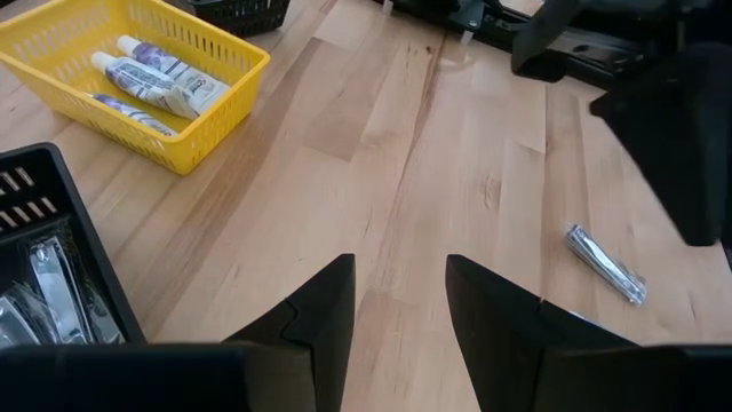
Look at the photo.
**Question:** Relative to the gripper, is the yellow bin at pixel (52,38) on the right or the left in this photo?
**Answer:** Left.

**Question:** Is the black bin at pixel (41,204) more than 0.5 m distant from the gripper fingertips along a straight line? (Y/N)
**Answer:** N.

**Question:** Picture-wise, does getting the black bin at pixel (41,204) to the yellow bin at pixel (52,38) require moving it down or up?
**Answer:** Up.

**Question:** Along the gripper's pointing axis, does a displacement of 0.1 m leave the fingertips short of the plane level with the yellow bin at pixel (52,38)? (Y/N)
**Answer:** Y.

